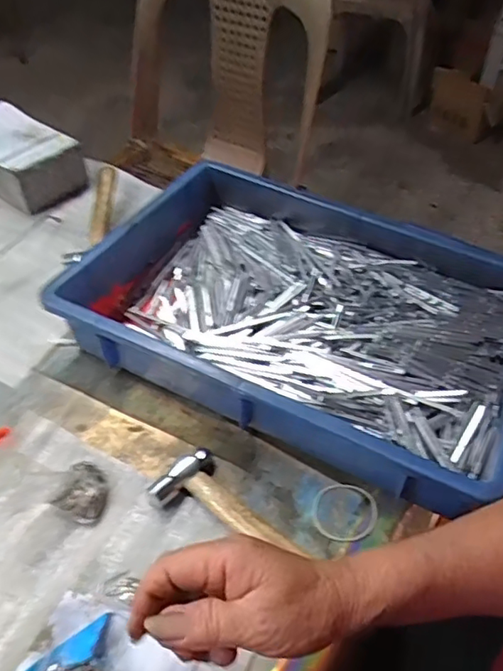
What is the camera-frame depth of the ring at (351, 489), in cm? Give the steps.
Opposite edges: (311, 513), (378, 513)
Real size across the view ≈ 5.6 cm
Size in the image = 378 - 311 = 67 px
Focal length ≈ 570 px
Depth = focal length * real size / size in the image = 570 * 5.6 / 67 = 47.6 cm
